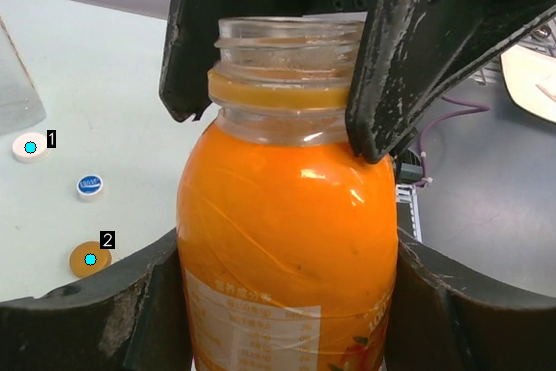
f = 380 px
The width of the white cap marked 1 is 4.2cm.
